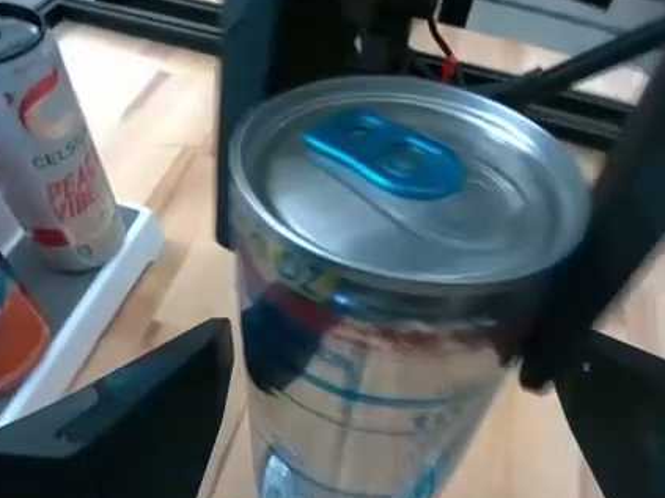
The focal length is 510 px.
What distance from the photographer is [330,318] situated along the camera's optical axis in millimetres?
64

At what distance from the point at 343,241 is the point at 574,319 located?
3.5 centimetres

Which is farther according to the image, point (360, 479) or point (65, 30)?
point (65, 30)

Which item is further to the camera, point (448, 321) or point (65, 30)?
point (65, 30)

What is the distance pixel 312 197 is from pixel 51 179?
256 mm

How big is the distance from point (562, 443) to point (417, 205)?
0.335m

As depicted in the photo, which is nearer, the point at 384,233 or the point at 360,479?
the point at 384,233

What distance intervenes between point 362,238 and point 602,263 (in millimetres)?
33

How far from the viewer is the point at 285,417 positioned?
3.29 inches

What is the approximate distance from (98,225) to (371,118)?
0.283m

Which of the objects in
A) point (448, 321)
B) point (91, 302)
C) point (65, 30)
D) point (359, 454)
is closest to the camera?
point (448, 321)

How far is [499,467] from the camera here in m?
0.326

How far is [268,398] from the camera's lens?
0.086 meters

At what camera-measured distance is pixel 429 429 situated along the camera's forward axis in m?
0.076

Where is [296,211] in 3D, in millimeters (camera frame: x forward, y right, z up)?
(67, -5, 5)

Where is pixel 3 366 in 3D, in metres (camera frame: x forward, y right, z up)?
(0.271, -0.174, -0.062)

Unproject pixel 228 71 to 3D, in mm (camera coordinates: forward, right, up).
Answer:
(86, -17, 30)

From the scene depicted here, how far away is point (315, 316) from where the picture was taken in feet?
0.213

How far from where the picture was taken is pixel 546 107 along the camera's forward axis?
543 millimetres

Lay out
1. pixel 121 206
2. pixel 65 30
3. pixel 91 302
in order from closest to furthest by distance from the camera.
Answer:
1. pixel 91 302
2. pixel 121 206
3. pixel 65 30

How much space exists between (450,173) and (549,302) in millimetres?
22

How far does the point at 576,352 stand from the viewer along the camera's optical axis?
0.233ft

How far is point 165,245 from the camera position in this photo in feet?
1.341
